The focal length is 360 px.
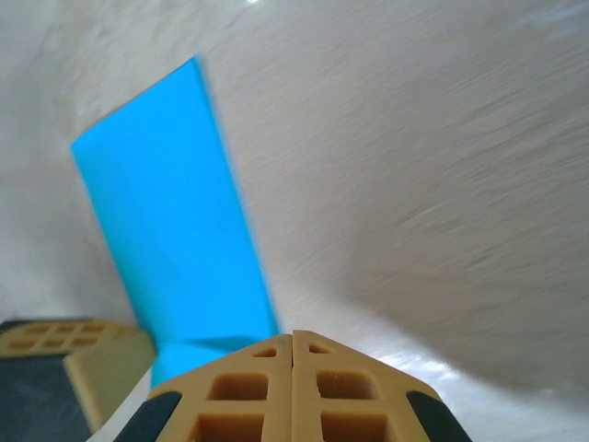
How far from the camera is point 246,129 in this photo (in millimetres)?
112

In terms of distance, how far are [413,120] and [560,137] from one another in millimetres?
28

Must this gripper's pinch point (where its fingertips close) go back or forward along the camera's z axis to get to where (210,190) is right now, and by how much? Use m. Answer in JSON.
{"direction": "forward", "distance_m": 0.035}

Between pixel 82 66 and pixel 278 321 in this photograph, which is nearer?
pixel 278 321

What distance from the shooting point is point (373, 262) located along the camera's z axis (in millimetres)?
97

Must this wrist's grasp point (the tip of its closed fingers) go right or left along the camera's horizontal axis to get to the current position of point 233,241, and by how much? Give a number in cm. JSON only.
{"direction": "left", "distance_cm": 2.2}

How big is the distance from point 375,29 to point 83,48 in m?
0.137

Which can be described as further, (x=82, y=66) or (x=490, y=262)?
(x=82, y=66)

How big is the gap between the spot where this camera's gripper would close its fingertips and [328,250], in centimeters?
2.9

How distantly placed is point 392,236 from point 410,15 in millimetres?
50

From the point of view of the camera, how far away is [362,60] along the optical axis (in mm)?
85

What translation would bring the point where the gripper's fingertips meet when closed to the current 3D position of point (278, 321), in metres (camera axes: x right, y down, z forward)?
(-0.005, 0.001, 0.030)

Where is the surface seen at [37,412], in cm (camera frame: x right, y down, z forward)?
(-10.1, 7.6, 14.2)

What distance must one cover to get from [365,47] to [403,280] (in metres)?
0.057

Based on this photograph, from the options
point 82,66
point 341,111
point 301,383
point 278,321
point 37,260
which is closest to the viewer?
point 301,383

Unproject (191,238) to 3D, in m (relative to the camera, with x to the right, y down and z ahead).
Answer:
(-0.040, 0.008, 0.143)

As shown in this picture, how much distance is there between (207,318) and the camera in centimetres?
14.9

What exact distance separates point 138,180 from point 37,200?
0.129 m

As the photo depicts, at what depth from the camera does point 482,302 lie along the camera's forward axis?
8.2 cm

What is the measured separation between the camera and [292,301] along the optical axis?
11.8cm

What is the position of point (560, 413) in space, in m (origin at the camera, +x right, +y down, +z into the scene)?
(0.058, 0.042, 0.078)

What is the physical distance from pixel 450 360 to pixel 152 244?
12.7cm

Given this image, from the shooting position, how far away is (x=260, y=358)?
76 mm

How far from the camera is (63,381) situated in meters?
0.144

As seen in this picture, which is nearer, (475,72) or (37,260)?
(475,72)

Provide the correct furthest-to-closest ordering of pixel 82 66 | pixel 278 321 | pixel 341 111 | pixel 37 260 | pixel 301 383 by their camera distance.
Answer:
pixel 37 260 → pixel 82 66 → pixel 278 321 → pixel 341 111 → pixel 301 383

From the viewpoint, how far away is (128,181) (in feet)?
0.528
